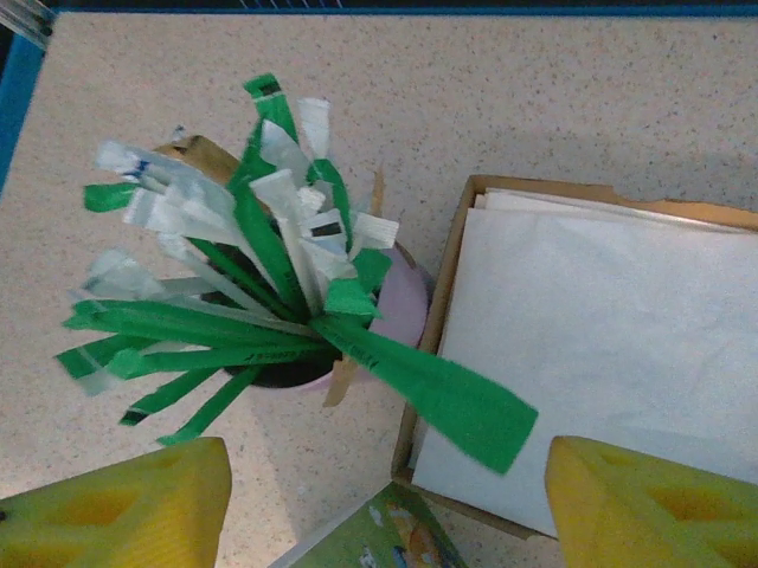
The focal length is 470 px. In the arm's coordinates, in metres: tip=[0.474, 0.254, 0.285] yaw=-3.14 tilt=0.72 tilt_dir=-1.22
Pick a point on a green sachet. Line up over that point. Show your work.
Green sachet: at (471, 411)
Spot straight below the gripper: (488, 406)
Offset right in the picture ≈ 0.018 m (measured in the arm's xy plane; from this camera angle, the point appears left of the landing spot)
Offset up in the picture ≈ 0.010 m
Picture right, in the arm's axes = (cos(yaw), sin(yaw)) = (cos(-3.14), sin(-3.14)) = (-1.000, -0.002)
Picture up, in the arm's axes = (-sin(yaw), cos(yaw)) = (0.002, -1.000)
Move = offset right * picture right + offset up * picture up = 0.018 * (-1.000, -0.002) + 0.010 * (0.002, -1.000) = (-0.018, -0.010) m
Goal = tip + move = (0.474, 0.254) + (-0.018, -0.010) = (0.456, 0.244) m
Length of the move = sqrt((-0.018)^2 + (-0.010)^2) = 0.021 m
Lined up before moving (within 0.02 m)? 0.021 >= 0.02, so no
